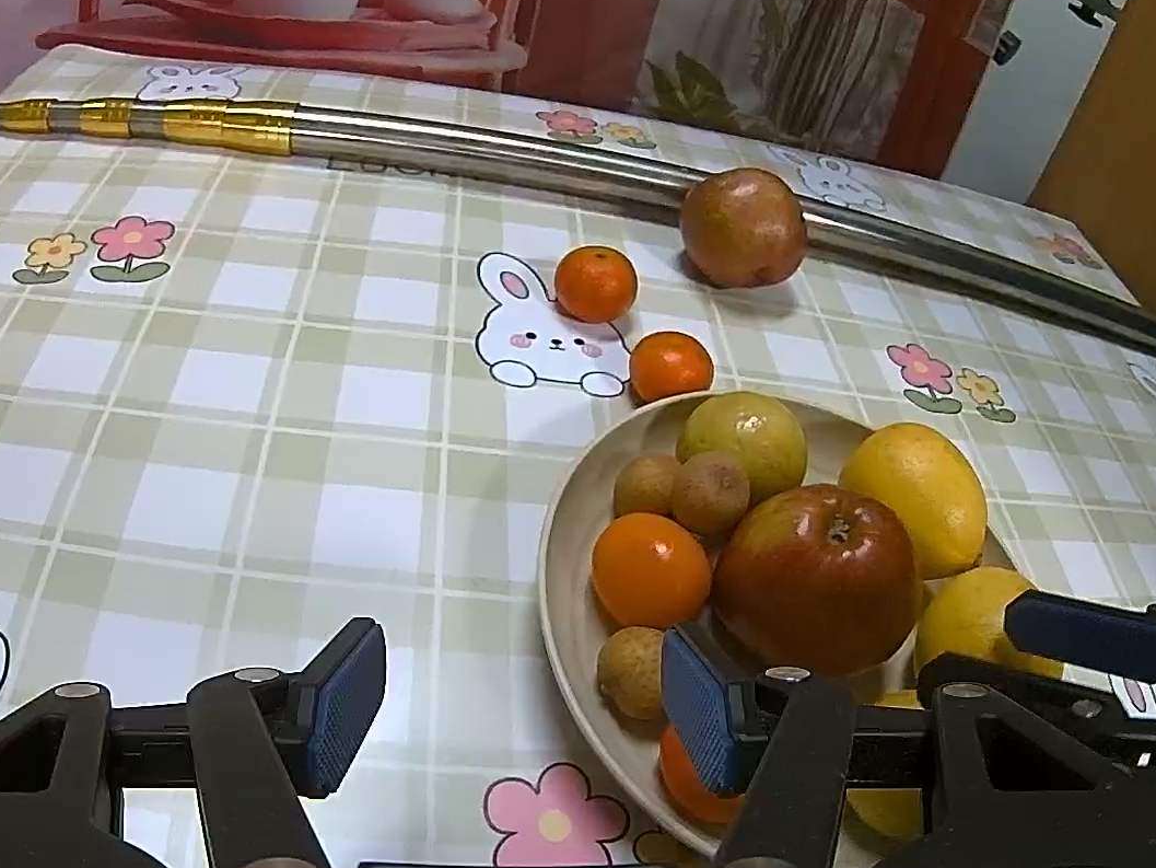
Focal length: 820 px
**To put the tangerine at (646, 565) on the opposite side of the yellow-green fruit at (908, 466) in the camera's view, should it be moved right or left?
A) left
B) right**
B

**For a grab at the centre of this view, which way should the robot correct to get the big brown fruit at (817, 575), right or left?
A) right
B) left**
A

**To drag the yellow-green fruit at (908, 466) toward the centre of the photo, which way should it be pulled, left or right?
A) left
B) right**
A

